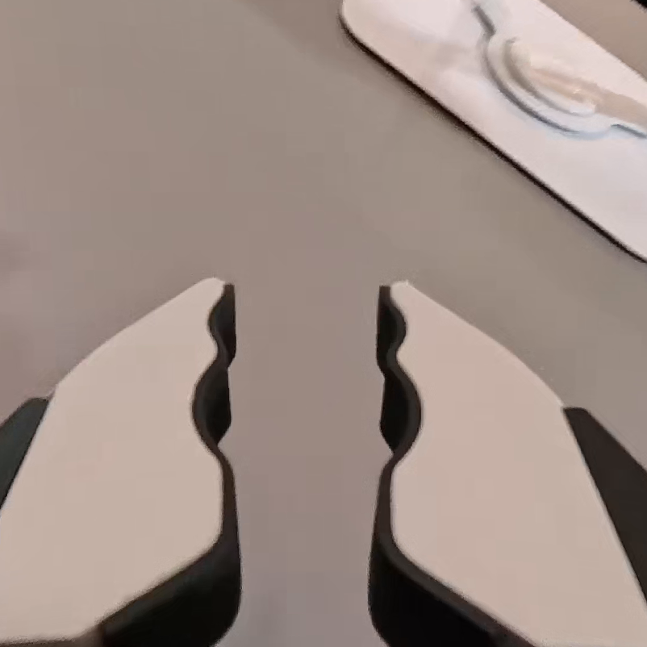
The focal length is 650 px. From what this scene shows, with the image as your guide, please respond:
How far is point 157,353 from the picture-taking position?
0.104 m

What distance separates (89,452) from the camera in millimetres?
85

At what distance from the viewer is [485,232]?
29.9cm

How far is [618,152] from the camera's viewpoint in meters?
0.371
